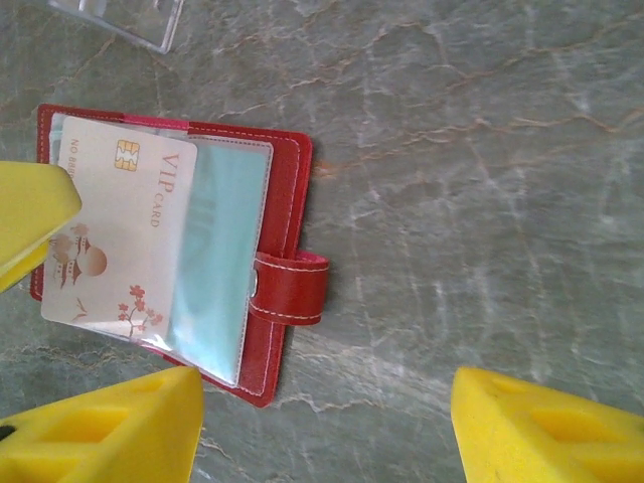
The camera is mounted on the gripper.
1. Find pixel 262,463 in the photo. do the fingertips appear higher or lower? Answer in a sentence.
The fingertips are higher in the photo.
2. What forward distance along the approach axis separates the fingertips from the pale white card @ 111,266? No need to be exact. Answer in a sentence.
Only counting the approach direction, the pale white card is forward of the fingertip plane by 7 centimetres.
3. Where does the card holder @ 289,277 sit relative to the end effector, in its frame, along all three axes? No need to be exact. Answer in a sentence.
The displacement from the fingertips to the card holder @ 289,277 in the end-effector frame is 1 centimetre to the left, 0 centimetres up and 4 centimetres forward.
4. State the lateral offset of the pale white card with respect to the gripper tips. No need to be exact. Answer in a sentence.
To line the gripper up with the pale white card, it needs to move 9 centimetres to the left.
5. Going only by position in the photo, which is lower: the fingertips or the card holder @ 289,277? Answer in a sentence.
In the photo, the fingertips appear lower than the card holder @ 289,277.
